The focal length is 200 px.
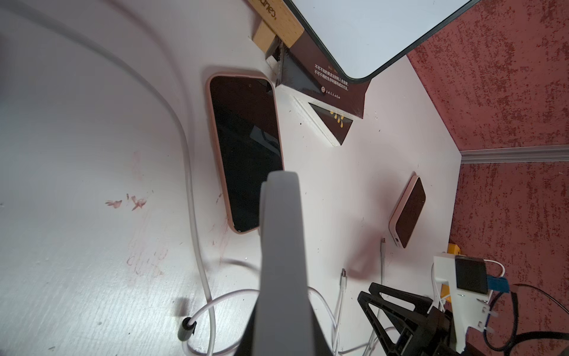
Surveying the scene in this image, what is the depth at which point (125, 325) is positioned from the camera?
0.160m

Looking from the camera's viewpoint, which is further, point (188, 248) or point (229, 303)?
point (229, 303)

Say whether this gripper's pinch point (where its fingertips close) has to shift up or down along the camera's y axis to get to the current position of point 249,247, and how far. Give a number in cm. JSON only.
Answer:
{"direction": "down", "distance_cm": 2.4}

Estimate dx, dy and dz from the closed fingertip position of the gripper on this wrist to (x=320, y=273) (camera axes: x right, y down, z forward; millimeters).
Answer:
(56, 81, 195)

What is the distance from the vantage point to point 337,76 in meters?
0.254

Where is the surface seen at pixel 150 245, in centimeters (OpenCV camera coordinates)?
(-11.1, 5.4, 16.9)

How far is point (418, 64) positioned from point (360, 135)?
30.3 cm

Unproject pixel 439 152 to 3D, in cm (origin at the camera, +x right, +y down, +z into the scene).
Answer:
(43.8, -6.2, 55.3)

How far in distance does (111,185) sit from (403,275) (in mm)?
534

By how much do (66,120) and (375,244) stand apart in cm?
43.0

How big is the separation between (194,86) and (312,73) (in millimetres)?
129

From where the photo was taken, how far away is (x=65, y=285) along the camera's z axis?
0.140 metres

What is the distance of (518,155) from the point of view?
1.995 feet

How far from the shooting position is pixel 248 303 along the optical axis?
8.80 inches

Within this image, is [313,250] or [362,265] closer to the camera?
[313,250]

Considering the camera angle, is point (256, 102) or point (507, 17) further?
point (507, 17)

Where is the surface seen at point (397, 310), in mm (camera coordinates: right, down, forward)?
(145, 158, 250)

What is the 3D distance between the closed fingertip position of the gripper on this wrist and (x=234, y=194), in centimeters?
12.2

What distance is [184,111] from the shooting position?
0.181m

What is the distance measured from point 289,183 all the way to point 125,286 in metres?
0.172

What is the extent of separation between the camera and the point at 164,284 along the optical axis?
0.176m

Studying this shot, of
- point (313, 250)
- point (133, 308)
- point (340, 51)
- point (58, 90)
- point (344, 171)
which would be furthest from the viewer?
point (344, 171)

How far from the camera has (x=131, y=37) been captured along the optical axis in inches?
6.19

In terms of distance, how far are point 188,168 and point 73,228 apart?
8.6 cm

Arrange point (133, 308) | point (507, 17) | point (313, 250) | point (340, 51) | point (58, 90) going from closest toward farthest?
point (58, 90), point (133, 308), point (340, 51), point (313, 250), point (507, 17)

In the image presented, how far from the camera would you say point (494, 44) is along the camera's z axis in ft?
1.261

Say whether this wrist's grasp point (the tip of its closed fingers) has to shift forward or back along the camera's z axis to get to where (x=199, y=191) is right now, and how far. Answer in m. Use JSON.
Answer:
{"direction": "forward", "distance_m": 0.095}
